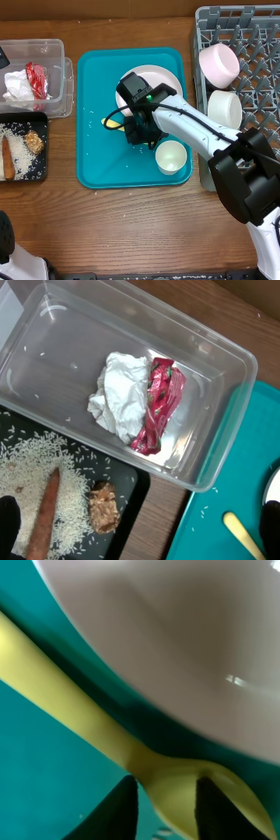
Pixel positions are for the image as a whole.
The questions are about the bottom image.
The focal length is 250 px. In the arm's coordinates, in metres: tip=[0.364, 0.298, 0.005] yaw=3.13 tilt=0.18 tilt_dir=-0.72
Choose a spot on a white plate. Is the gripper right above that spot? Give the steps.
White plate: pixel (230, 654)
Spot straight below the gripper: (165, 789)
Gap right in the image ≈ 0.020 m
Gap up in the image ≈ 0.050 m
Image right, in the arm's axes = (cos(yaw), sin(yaw)) = (cos(3.13), sin(3.13)) = (-1.000, 0.012)
Image up, in the arm's axes = (-sin(yaw), cos(yaw)) = (-0.012, -1.000)
Move = gap right × image right + gap up × image up = 0.020 × (-1.000, 0.012) + 0.050 × (-0.012, -1.000) = (-0.021, -0.050) m
New position = tip + move = (0.364, 0.298) + (-0.021, -0.050) = (0.343, 0.248) m
Distance to move = √((-0.021)² + (-0.050)²) = 0.054 m
Lined up (within 0.02 m)? 0.054 ≥ 0.02, so no
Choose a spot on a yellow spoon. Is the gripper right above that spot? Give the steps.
Yellow spoon: pixel (75, 708)
Spot straight below the gripper: (165, 789)
Gap right in the image ≈ -0.034 m
Gap up in the image ≈ 0.030 m
Image right, in the arm's axes = (cos(yaw), sin(yaw)) = (cos(3.13), sin(3.13)) = (-1.000, 0.012)
Image up, in the arm's axes = (-sin(yaw), cos(yaw)) = (-0.012, -1.000)
Move = gap right × image right + gap up × image up = -0.034 × (-1.000, 0.012) + 0.030 × (-0.012, -1.000) = (0.034, -0.030) m
New position = tip + move = (0.364, 0.298) + (0.034, -0.030) = (0.398, 0.268) m
Distance to move = √(0.034² + (-0.030)²) = 0.045 m
Lined up (within 0.02 m)? 0.045 ≥ 0.02, so no
